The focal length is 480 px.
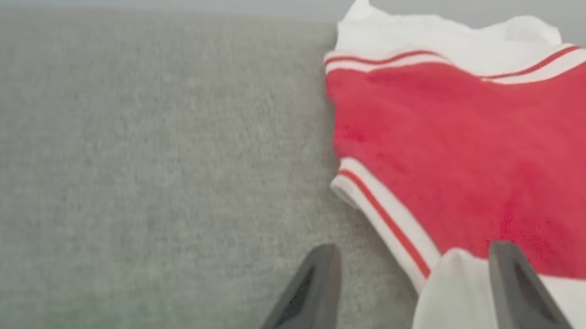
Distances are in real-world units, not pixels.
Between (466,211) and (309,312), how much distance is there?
82 mm

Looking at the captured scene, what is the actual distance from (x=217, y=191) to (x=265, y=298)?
4.2 centimetres

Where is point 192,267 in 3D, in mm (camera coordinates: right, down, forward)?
(-27, 28, 144)

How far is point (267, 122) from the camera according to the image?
194 mm

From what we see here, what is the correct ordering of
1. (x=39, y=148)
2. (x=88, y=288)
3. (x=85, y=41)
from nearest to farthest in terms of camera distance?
1. (x=88, y=288)
2. (x=39, y=148)
3. (x=85, y=41)

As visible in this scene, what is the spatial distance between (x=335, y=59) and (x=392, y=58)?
0.085ft

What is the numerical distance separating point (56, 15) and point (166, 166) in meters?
0.120

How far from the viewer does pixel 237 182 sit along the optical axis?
16.9 centimetres

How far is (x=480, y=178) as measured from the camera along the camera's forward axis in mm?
162

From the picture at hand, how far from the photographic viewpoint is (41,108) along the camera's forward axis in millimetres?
193

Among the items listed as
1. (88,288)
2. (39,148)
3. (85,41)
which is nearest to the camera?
(88,288)

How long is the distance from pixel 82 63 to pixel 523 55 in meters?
0.204

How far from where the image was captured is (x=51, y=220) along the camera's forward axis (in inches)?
6.14

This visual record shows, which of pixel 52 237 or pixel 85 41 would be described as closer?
pixel 52 237

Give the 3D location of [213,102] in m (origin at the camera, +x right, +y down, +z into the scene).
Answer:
(-0.029, -0.024, 0.202)

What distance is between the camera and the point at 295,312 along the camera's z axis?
91mm

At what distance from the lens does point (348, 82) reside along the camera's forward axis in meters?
0.203

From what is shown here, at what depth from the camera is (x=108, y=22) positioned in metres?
0.245

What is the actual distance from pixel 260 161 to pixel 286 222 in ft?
0.096

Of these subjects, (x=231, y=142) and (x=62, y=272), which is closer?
(x=62, y=272)

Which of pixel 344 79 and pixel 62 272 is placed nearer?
pixel 62 272

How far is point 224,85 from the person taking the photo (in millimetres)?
212

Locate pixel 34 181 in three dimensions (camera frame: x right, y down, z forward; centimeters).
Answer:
(-7.5, 0.5, 16.7)
